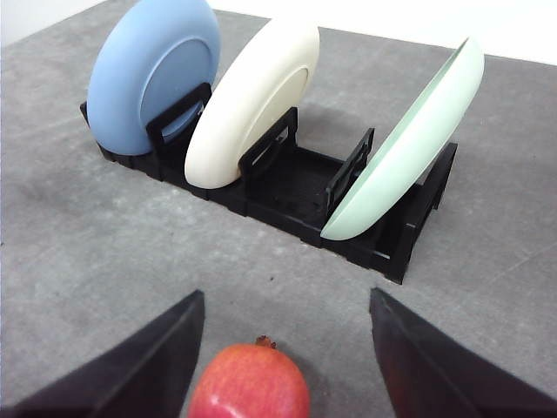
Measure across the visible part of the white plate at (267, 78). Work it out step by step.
True size ≈ 17.9 cm
Opposite edges: (190, 183), (309, 24)
Size in the image = √((309 − 190)² + (183 − 24)²) = 199 px
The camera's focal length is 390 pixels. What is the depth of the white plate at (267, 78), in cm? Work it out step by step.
Depth = focal length × true size ÷ size in the image = 390 × 17.9 ÷ 199 = 35.1 cm
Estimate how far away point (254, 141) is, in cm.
38.9
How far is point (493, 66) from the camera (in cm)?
60.7
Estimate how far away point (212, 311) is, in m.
0.352
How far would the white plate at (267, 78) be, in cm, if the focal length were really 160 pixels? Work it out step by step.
Depth = focal length × true size ÷ size in the image = 160 × 17.9 ÷ 199 = 14.4 cm
